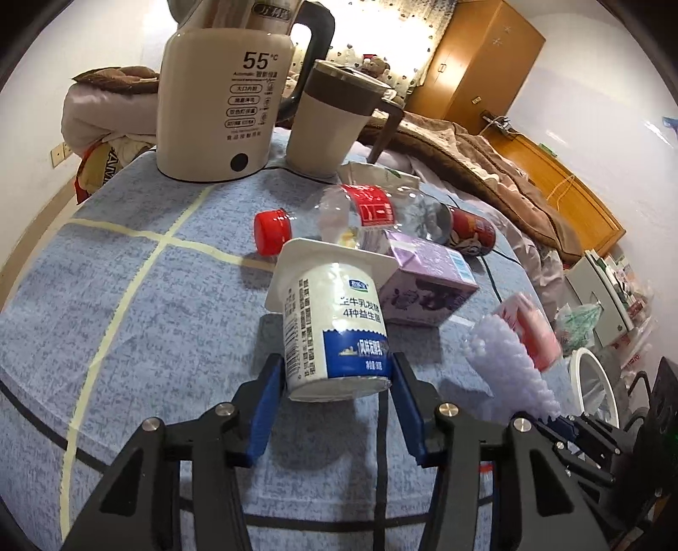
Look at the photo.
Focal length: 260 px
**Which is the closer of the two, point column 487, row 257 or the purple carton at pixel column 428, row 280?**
the purple carton at pixel column 428, row 280

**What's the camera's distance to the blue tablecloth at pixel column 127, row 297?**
12.3 centimeters

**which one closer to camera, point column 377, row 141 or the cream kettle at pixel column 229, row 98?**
the cream kettle at pixel column 229, row 98

